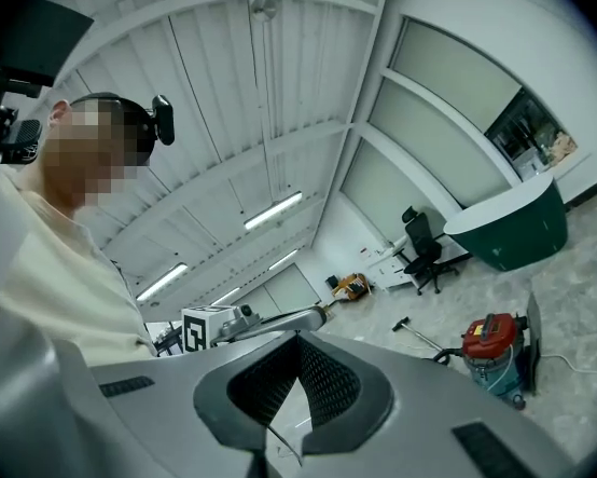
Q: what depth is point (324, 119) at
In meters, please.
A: Estimated at 2.204 meters.
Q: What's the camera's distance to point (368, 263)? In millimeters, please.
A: Somewhere near 3497 millimeters.
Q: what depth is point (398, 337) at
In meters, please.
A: About 1.535 meters from the camera.
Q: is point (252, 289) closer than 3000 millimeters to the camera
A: no
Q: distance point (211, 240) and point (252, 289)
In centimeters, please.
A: About 273.0 centimeters.
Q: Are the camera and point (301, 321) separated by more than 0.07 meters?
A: yes
